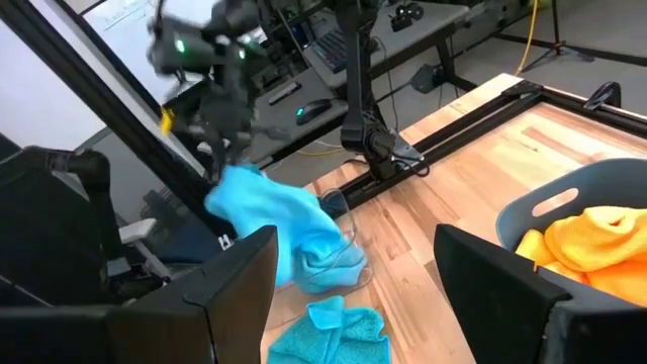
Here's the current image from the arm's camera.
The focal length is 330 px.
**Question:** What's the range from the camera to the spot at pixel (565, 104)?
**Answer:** 65.6 cm.

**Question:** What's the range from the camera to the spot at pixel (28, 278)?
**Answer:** 199.4 cm.

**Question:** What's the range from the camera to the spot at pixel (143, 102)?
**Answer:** 324.3 cm.

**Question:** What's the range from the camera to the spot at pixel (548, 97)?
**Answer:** 69.4 cm.

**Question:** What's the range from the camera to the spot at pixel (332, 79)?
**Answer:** 103.1 cm.

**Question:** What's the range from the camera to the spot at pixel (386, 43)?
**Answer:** 104.0 cm.

